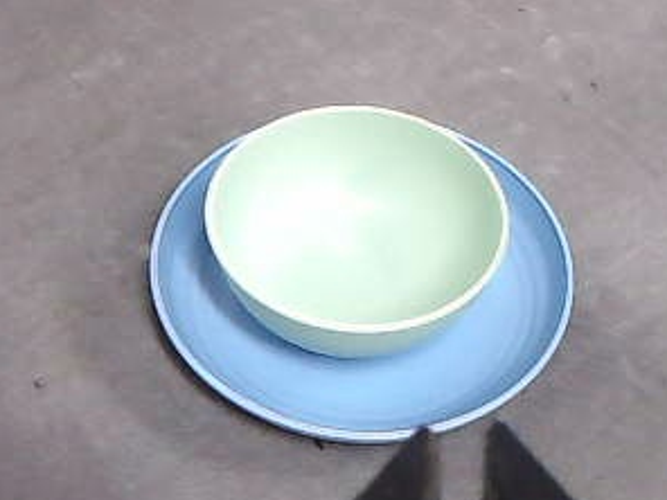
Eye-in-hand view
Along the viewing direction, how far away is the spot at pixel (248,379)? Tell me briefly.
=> Roughly 0.466 m from the viewpoint.
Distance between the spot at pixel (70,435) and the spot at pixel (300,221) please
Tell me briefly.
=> approx 0.151 m
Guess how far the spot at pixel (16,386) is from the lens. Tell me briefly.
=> Maybe 0.467 m.
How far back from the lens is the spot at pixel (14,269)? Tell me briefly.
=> Approximately 0.508 m.
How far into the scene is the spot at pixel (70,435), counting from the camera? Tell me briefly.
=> Roughly 0.452 m from the viewpoint.
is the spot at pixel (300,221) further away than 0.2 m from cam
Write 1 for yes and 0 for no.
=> 1
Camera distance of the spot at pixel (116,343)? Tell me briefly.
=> Around 0.484 m.
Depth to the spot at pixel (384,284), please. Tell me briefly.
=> Close to 0.503 m.
